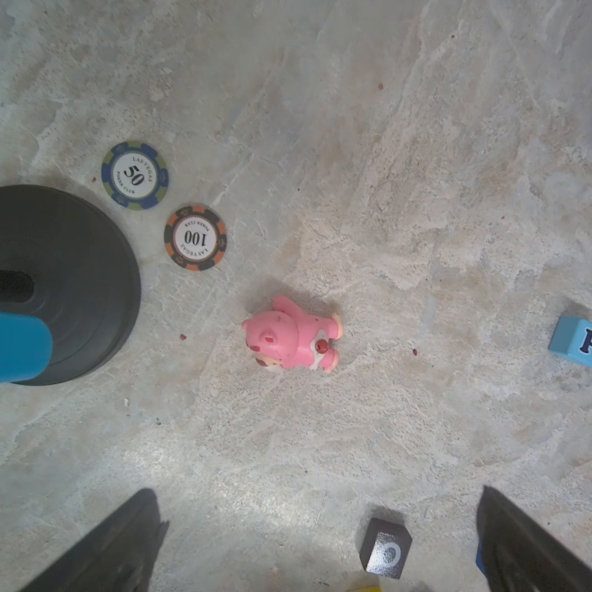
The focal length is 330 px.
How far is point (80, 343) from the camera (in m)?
0.198
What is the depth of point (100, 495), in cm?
21.9
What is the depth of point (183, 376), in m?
0.222
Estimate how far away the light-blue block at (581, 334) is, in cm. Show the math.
Physical span ≈ 3.1 cm
Edges: (571, 361), (587, 320)
Span in the image = √((587 - 571)² + (361 - 320)²) = 44 px
Distance = focal length × physical span / span in the image = 330 × 3.1 / 44 = 23.2 cm
